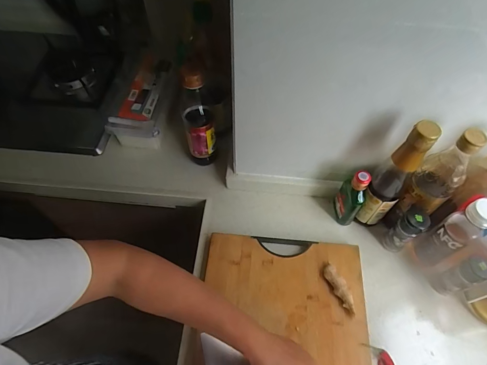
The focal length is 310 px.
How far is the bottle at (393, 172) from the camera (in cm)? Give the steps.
Opposite edges: (430, 120), (361, 223)
Physical size ≈ 20.5 cm
Size in pixels = √((430 - 361)² + (223 - 120)²) = 124 px
Distance = focal length × physical size / size in pixels = 310 × 20.5 / 124 = 51.2 cm
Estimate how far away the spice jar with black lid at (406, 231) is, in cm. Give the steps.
Opposite edges: (385, 249), (425, 212)
Physical size ≈ 9.5 cm
Size in pixels = √((425 - 385)² + (249 - 212)²) = 54 px
Distance = focal length × physical size / size in pixels = 310 × 9.5 / 54 = 54.5 cm
